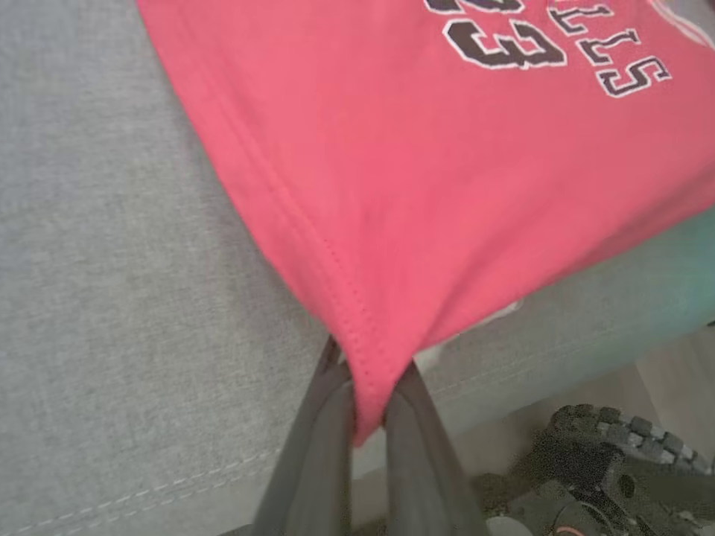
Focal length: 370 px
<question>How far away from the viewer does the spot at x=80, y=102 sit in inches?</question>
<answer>Roughly 5.7 inches.</answer>
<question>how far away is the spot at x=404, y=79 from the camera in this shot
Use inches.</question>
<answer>Roughly 6.8 inches.</answer>
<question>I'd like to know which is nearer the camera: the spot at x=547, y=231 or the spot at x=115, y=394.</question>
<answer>The spot at x=115, y=394.</answer>
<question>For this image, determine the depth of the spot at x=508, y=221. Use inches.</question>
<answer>Roughly 5.9 inches.</answer>
